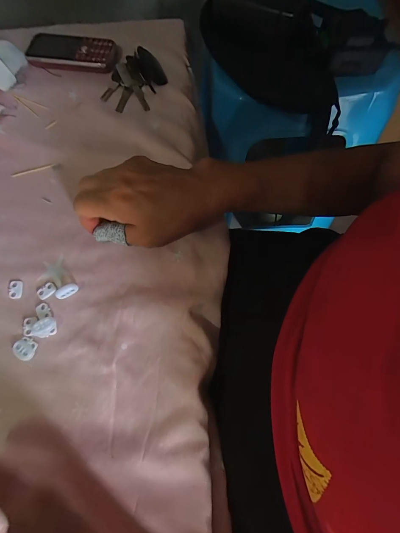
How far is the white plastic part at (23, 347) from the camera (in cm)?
26.0
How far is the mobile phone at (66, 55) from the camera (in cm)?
38.2
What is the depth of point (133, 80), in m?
0.356
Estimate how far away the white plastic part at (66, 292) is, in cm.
27.6
